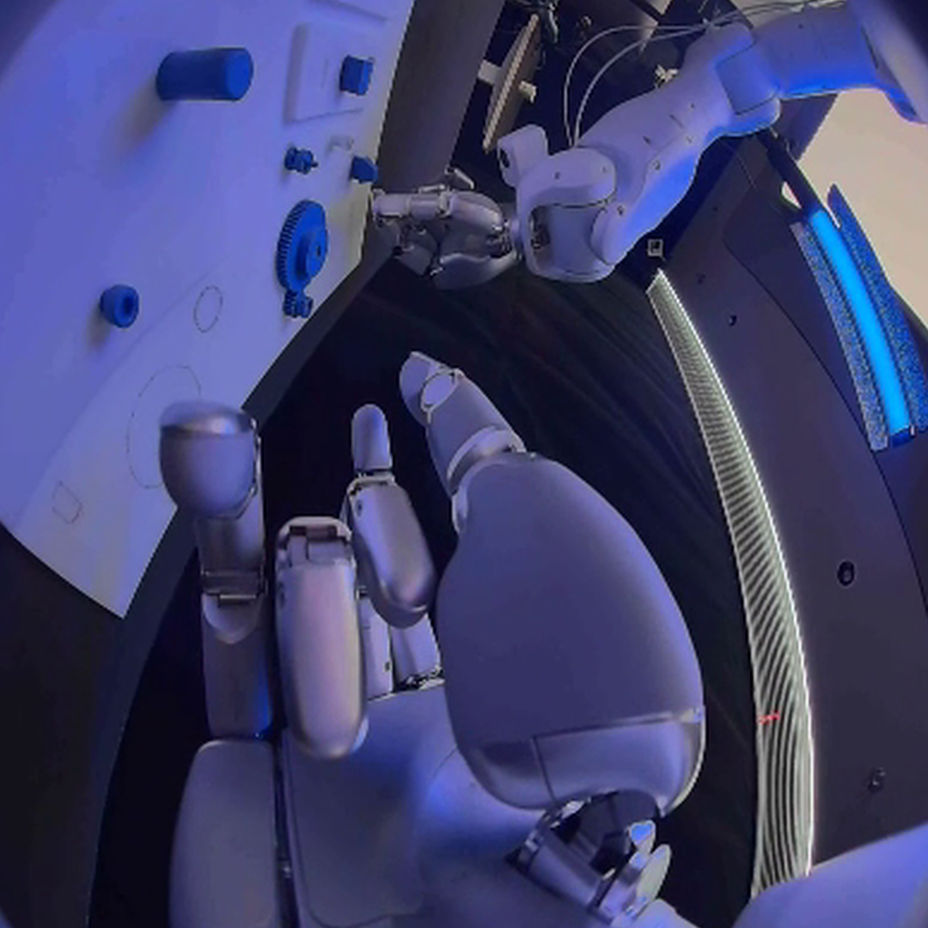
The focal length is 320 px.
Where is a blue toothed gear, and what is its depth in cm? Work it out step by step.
Pixel: (300, 254)
Edge pixels: (291, 314), (310, 201)
Span in the image = sqrt((310 - 291)**2 + (314 - 201)**2) = 115 px
True span ~ 7.6 cm
Depth = focal length * true span / span in the image = 320 * 7.6 / 115 = 21.1 cm
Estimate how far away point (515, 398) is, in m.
0.96
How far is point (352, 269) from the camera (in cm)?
35.4
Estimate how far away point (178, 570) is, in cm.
20.1
